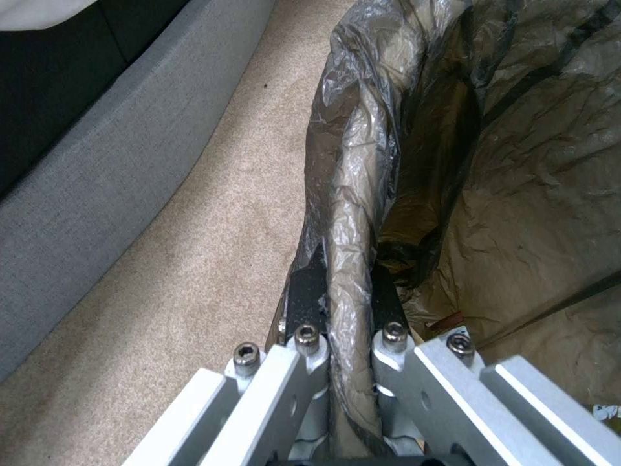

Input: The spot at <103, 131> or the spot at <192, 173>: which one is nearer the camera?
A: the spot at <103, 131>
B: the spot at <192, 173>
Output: A: the spot at <103, 131>
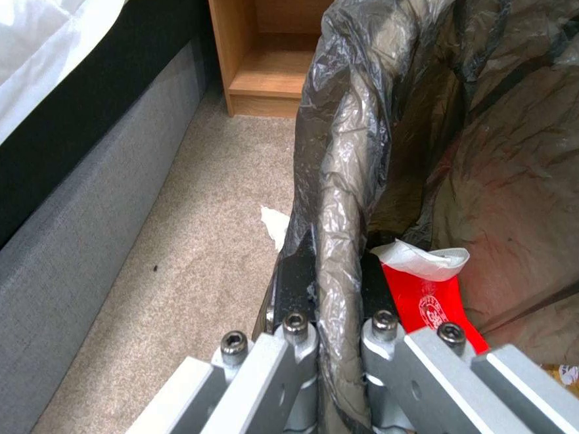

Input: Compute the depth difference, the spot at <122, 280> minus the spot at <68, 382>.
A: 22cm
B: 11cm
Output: B: 11cm
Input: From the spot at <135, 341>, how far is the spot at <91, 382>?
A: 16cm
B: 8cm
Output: B: 8cm
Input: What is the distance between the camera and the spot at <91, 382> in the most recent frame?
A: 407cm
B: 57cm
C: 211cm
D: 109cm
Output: B: 57cm
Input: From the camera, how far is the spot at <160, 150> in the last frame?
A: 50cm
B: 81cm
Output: B: 81cm
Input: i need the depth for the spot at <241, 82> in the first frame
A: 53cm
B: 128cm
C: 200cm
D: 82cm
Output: D: 82cm
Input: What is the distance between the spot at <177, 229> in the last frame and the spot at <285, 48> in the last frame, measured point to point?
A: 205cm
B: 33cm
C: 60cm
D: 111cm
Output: C: 60cm
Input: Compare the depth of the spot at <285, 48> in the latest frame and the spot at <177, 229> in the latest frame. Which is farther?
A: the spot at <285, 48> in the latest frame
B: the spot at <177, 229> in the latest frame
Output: A: the spot at <285, 48> in the latest frame
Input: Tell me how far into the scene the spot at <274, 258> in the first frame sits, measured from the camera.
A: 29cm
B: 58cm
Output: B: 58cm
